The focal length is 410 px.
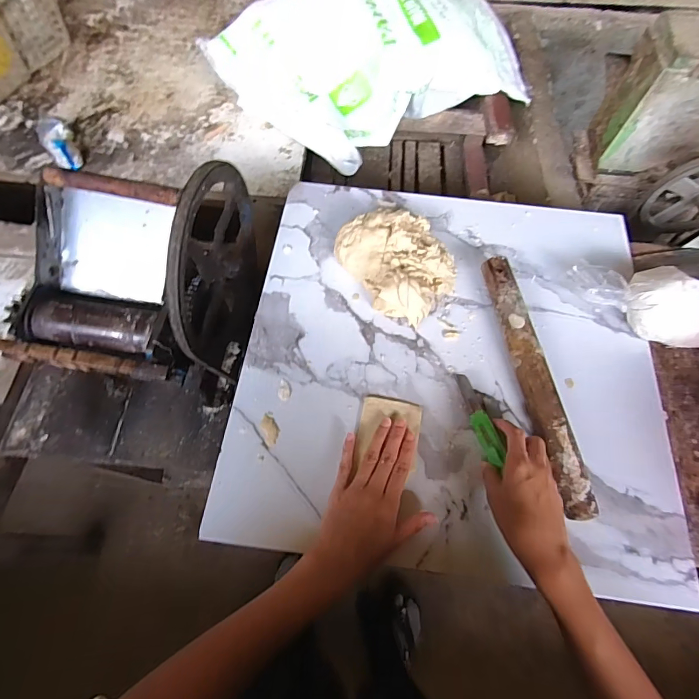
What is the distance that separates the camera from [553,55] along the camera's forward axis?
1.327 m

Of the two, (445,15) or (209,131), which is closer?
(445,15)

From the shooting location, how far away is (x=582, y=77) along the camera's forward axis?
134.9 centimetres

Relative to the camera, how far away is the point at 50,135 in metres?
0.857

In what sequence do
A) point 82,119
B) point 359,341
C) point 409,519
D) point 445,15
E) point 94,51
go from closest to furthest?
point 409,519 < point 359,341 < point 445,15 < point 82,119 < point 94,51

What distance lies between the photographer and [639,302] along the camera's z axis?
48.6 centimetres

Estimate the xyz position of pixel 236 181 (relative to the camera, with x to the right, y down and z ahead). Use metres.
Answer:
(-0.151, -0.225, 0.547)

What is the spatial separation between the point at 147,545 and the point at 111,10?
150.1 centimetres

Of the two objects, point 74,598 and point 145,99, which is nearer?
point 145,99

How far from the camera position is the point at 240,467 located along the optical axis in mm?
452

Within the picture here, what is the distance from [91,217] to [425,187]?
34.31 inches

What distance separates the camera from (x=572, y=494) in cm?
42.4

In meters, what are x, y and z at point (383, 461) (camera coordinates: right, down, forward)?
(0.036, 0.118, 0.439)

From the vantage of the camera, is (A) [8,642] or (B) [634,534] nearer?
(B) [634,534]

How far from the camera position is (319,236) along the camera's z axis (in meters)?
0.580

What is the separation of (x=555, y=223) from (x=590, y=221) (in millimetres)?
53

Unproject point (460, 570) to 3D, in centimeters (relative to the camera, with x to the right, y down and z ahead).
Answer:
(11.2, 22.1, 42.1)

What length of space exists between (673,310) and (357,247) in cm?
37.6

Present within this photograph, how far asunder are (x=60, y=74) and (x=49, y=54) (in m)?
0.069

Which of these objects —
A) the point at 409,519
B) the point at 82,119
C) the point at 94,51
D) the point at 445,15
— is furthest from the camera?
the point at 94,51

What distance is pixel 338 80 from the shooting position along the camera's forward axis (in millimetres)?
902

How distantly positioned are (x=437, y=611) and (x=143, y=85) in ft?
5.034

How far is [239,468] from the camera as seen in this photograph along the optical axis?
45.2cm
